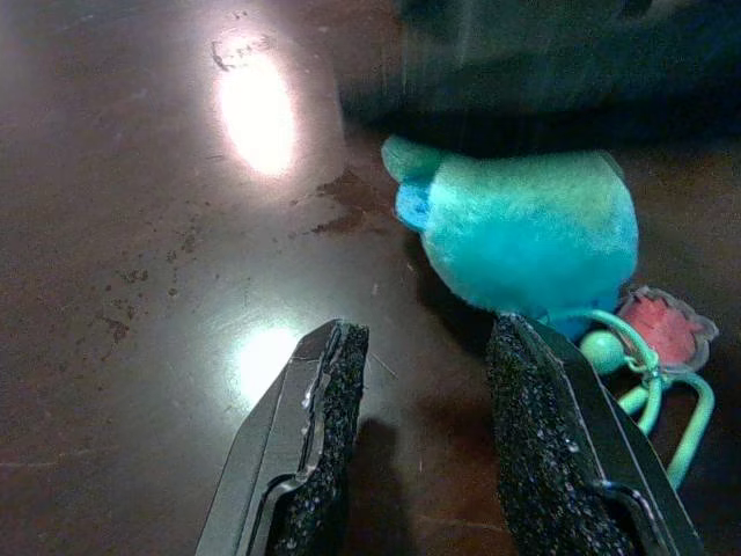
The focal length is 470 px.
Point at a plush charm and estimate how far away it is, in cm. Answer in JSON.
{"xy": [530, 236], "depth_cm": 11.4}
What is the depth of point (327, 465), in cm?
7.2
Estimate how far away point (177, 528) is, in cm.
11.2
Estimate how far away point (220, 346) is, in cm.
14.3
